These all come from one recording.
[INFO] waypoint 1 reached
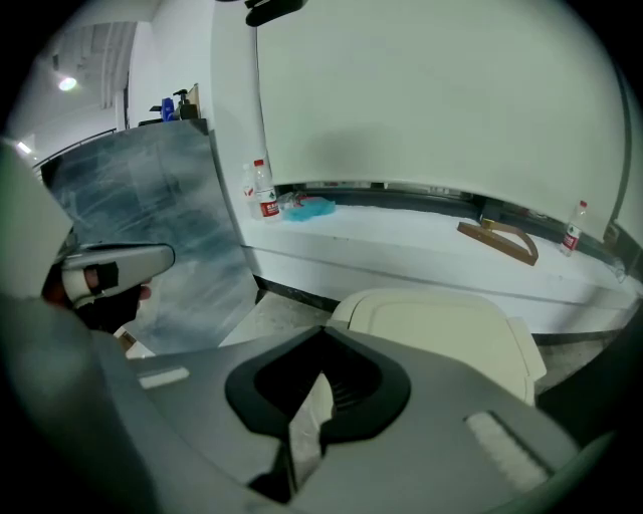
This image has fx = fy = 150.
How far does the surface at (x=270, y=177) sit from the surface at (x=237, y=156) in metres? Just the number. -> 0.178
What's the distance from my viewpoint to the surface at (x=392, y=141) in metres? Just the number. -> 0.380
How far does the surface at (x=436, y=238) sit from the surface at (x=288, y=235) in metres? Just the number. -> 0.443
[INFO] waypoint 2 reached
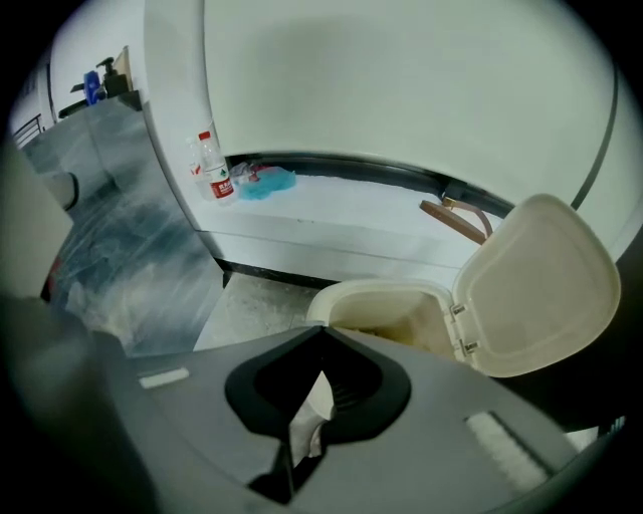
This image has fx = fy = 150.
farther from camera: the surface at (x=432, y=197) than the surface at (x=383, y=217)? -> Yes.
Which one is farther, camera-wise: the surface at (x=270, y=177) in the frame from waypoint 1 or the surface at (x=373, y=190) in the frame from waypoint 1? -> surface at (x=373, y=190) in the frame from waypoint 1
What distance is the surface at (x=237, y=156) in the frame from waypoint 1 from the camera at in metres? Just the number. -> 0.473
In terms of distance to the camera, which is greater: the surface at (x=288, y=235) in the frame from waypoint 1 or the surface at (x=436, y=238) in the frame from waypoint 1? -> surface at (x=288, y=235) in the frame from waypoint 1
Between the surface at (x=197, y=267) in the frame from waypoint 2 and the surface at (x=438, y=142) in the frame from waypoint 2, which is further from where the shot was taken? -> surface at (x=197, y=267) in the frame from waypoint 2
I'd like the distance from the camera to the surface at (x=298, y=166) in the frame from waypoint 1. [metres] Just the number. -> 0.551
